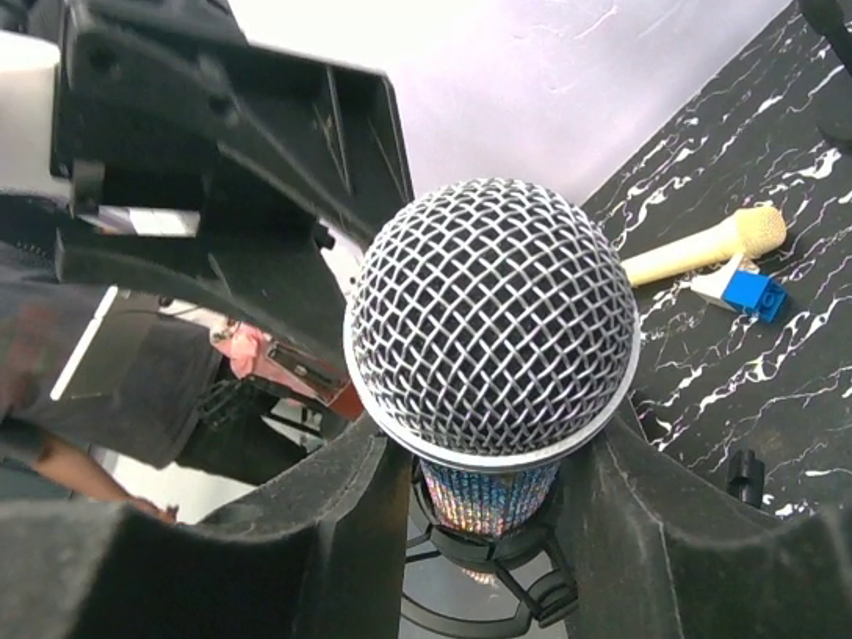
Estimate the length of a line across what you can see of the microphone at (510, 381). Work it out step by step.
Physical span ≈ 4.8 cm
Endpoints: (351, 296), (600, 429)
Span in pixels = √((600 − 351)² + (429 − 296)²) = 282 px
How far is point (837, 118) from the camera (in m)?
0.588
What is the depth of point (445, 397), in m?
0.096
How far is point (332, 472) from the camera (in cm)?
9.0
